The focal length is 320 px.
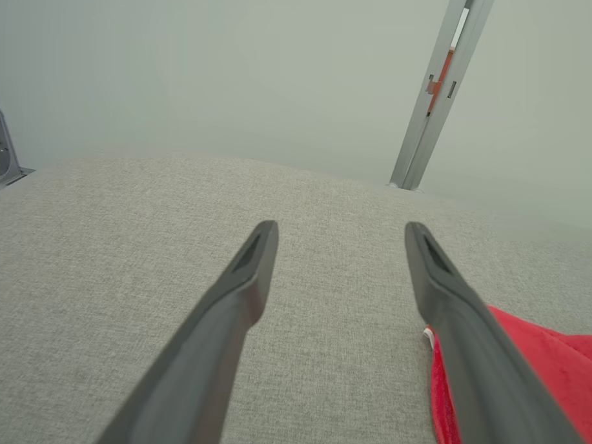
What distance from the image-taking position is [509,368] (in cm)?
5.7

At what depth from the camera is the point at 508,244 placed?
356 millimetres

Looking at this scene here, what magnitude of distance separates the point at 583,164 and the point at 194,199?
0.867 meters

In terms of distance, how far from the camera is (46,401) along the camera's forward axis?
7.12 inches

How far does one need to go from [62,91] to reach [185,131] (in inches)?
11.37

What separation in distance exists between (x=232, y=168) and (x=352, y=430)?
339 mm

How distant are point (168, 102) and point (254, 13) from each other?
0.276 m

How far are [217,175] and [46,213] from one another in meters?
0.171

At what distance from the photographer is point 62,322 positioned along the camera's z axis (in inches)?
8.61

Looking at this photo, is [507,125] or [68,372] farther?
[507,125]

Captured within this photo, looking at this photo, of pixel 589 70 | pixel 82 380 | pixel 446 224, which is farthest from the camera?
pixel 589 70

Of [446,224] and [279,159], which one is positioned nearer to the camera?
[446,224]

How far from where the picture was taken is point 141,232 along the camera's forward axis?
29.5cm

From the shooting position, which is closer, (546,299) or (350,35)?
(546,299)

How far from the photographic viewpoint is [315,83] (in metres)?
0.661

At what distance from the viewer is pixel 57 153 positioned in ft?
2.753

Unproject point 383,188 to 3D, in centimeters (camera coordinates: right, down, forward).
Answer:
(12.6, -4.9, 43.9)

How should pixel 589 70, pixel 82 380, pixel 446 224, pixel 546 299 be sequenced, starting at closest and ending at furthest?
pixel 82 380, pixel 546 299, pixel 446 224, pixel 589 70

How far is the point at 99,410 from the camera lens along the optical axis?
0.180 meters

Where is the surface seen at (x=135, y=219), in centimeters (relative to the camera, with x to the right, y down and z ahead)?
(-15.0, -0.3, 31.0)

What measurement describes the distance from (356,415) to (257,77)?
2.151 ft

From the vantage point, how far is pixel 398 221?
36.5 cm

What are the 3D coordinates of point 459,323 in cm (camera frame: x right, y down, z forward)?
(3.7, 2.3, 6.8)
